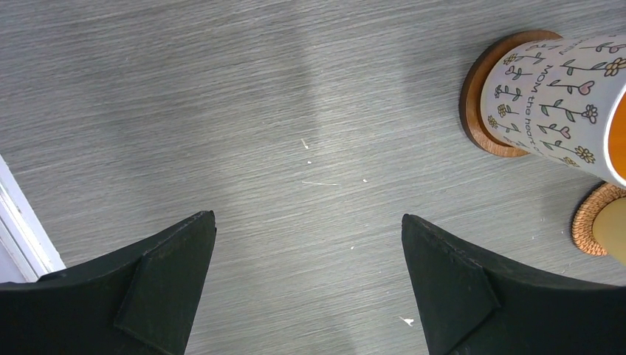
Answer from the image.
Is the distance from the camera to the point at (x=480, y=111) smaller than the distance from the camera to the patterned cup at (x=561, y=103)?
no
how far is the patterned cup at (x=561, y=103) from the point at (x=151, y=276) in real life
236 mm
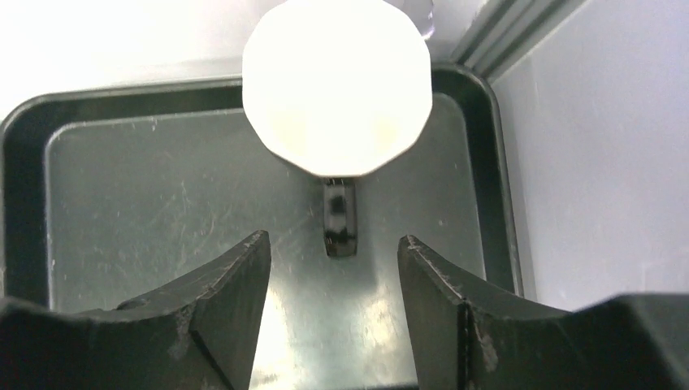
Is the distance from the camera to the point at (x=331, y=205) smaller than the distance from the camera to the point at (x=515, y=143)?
yes
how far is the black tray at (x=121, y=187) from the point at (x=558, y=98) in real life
296 mm
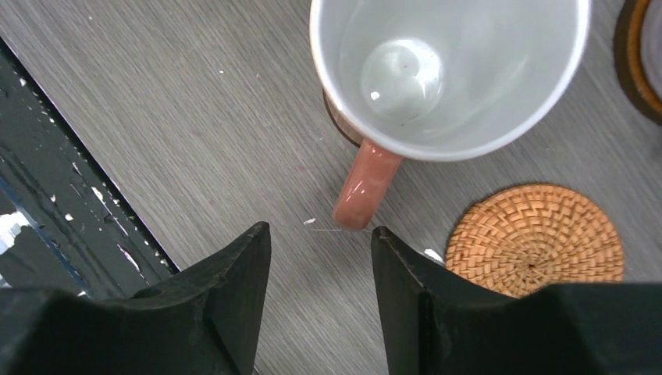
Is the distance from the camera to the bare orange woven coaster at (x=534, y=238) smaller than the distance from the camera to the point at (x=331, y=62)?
no
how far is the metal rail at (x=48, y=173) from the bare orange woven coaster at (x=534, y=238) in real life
325 mm
